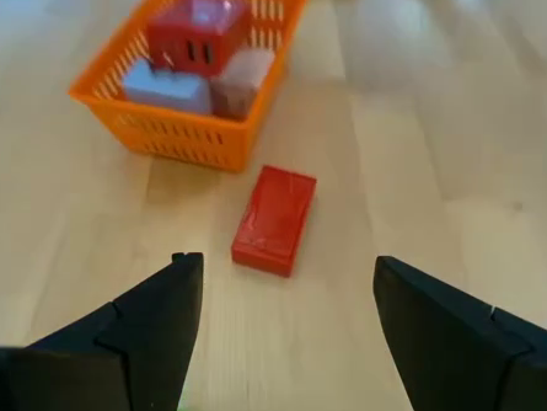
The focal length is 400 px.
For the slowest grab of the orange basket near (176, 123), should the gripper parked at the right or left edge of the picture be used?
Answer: right
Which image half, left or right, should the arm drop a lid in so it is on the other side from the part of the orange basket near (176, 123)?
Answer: right
